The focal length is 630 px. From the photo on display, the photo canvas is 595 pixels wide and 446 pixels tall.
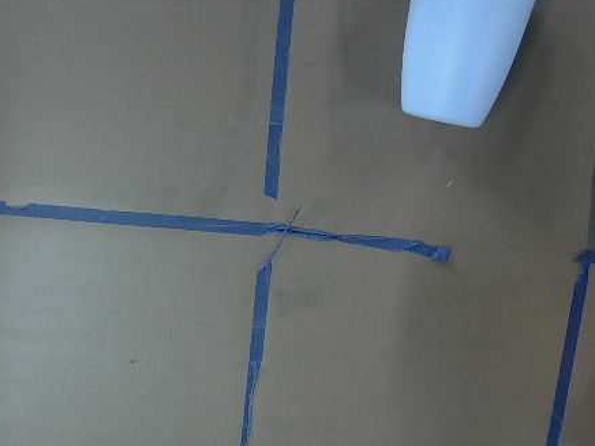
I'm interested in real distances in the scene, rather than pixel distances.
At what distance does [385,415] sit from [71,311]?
9.84 inches

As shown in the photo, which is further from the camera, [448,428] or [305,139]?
[448,428]

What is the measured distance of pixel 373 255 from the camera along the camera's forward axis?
0.470 m

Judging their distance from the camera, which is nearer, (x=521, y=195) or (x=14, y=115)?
(x=14, y=115)

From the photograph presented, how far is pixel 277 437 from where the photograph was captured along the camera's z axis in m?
0.483

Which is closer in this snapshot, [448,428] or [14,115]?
[14,115]

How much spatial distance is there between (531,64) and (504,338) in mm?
202

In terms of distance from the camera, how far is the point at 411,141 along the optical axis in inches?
18.17

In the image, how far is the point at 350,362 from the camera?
18.85 inches

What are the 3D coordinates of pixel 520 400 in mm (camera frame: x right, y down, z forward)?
(172, 137, 490)

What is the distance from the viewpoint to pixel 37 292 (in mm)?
459

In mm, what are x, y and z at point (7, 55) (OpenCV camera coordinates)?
(-202, -117, 437)

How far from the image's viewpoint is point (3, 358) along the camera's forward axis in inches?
18.22

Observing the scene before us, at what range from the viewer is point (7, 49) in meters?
0.437

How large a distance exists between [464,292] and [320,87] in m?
0.185

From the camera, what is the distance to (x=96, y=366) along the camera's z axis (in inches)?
18.42

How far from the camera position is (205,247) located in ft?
1.515

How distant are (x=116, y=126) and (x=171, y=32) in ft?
0.249

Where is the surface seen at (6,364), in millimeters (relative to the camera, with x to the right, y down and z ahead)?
(-218, 106, 464)

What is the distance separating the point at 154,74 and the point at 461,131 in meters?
0.222

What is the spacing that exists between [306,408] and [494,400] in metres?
0.145
